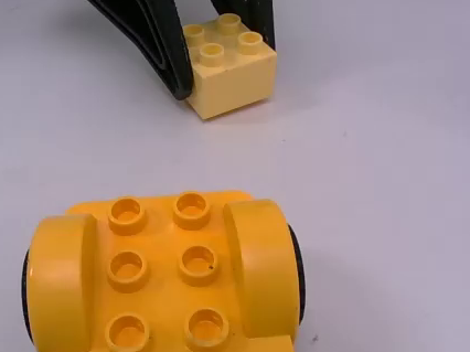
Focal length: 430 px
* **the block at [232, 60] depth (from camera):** 16 cm
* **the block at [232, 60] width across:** 3 cm
